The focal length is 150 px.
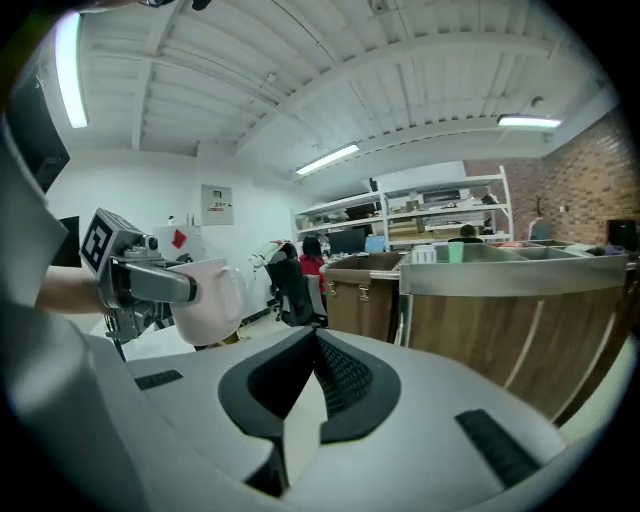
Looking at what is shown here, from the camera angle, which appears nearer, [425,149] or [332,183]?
[425,149]

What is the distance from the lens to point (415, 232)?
2008 mm

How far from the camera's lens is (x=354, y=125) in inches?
73.02

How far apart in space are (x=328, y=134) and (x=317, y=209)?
1.44m

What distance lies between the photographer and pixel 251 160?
242.6 cm

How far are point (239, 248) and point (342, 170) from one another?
2684 millimetres

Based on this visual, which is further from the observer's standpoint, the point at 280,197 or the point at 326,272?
the point at 280,197

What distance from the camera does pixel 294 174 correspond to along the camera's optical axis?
10.652ft

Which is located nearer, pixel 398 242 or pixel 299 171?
pixel 398 242

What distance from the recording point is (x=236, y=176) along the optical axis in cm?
207.3

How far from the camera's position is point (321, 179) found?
3.43 metres

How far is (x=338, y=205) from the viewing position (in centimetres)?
289.0

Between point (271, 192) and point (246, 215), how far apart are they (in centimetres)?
91.9

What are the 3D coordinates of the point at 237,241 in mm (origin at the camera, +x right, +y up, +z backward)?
(-1182, 200, -2126)

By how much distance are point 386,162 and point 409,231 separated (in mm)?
1590

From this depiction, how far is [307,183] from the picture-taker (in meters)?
3.65

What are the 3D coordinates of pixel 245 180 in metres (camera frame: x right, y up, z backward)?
(-1.160, 1.228, -2.214)

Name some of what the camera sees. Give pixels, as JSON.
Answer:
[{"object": "cup", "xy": [212, 299]}]
